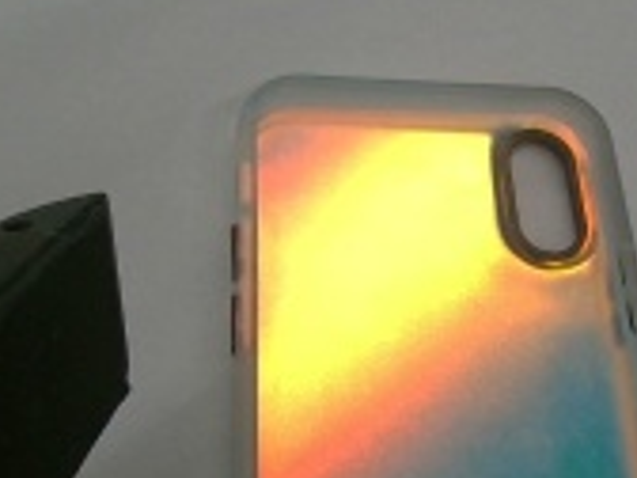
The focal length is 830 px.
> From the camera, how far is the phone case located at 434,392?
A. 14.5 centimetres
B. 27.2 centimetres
A
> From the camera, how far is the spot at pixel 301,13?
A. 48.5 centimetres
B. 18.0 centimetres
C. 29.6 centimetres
B
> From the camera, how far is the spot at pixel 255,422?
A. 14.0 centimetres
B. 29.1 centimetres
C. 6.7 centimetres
A
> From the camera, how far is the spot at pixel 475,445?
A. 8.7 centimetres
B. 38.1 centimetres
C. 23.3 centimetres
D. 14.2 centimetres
D
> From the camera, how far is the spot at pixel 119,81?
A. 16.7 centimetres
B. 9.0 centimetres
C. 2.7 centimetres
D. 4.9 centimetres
A
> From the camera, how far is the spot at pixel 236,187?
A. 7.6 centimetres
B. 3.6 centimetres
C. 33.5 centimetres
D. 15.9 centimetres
D
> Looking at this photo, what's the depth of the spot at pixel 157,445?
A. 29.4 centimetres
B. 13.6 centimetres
B
